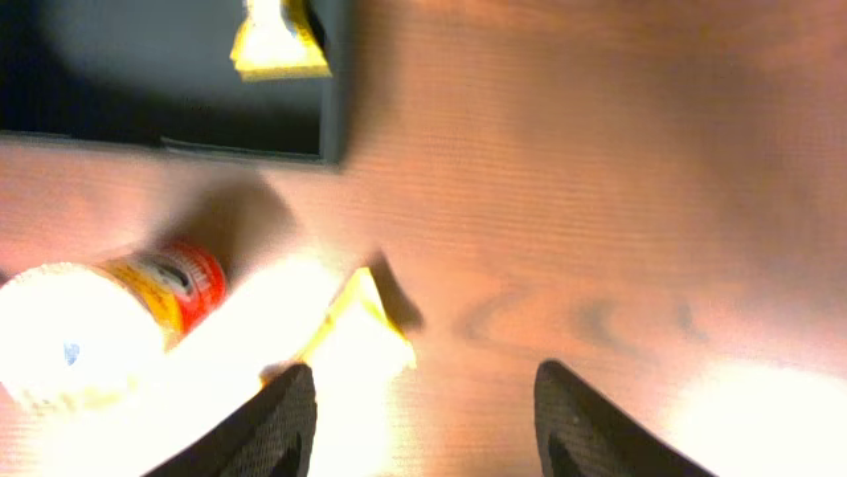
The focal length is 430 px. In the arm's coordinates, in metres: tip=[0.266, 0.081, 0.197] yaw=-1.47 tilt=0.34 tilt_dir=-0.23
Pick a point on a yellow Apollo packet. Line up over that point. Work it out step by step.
Yellow Apollo packet: at (278, 52)
Going straight down, the gripper lands at: (387, 254)
Error right in the picture ≈ -0.066 m
Error up in the picture ≈ 0.127 m
Picture right, in the arm's axes = (cos(yaw), sin(yaw)) = (cos(-1.47), sin(-1.47)) = (0.101, -0.995)
Picture up, in the arm's axes = (-sin(yaw), cos(yaw)) = (0.995, 0.101)
Move = error right · picture right + error up · picture up = -0.066 · (0.101, -0.995) + 0.127 · (0.995, 0.101) = (0.120, 0.078) m
Target = tip + move = (0.266, 0.081) + (0.120, 0.078) = (0.386, 0.159) m
Distance to move = √(0.120² + 0.078²) = 0.143 m
Lined up before the move (within 0.02 m)? 0.143 ≥ 0.02, so no
